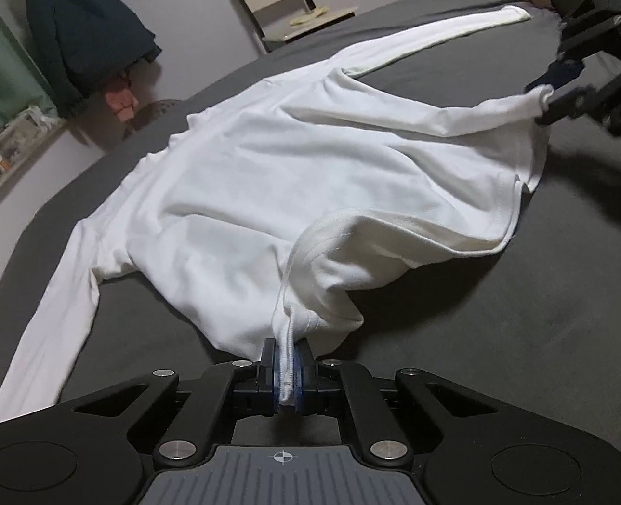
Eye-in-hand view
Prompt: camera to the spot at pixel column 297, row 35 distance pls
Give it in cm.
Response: Maybe 143.2 centimeters.

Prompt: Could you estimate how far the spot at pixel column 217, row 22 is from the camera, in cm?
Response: It's about 165.4 centimeters away.

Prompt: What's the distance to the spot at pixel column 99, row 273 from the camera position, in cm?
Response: Roughly 35.2 centimeters.

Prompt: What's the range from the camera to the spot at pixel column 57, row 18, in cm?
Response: The depth is 101.1 centimeters.

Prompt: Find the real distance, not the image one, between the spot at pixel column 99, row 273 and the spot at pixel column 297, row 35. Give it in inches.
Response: Best guess: 58.6 inches.

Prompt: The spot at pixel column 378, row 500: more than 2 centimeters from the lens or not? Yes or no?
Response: yes

